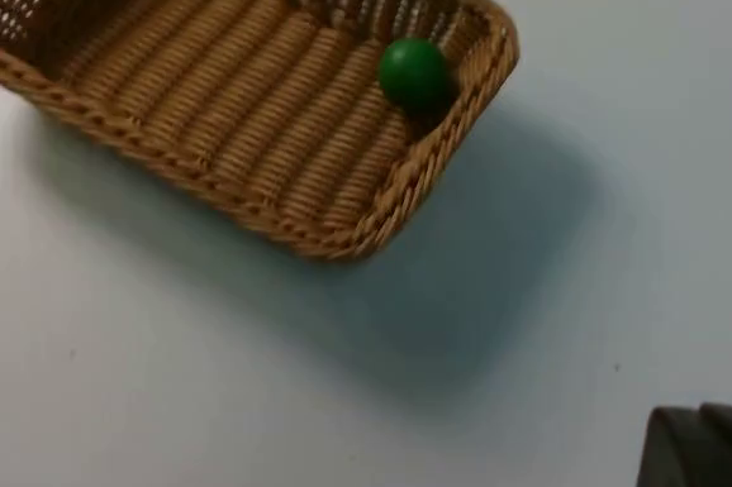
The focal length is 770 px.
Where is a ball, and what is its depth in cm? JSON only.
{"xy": [413, 72], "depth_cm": 45.2}
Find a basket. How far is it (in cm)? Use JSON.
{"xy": [379, 211], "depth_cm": 38.6}
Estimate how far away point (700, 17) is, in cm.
54.6
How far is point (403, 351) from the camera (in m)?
0.425
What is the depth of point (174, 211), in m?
0.450
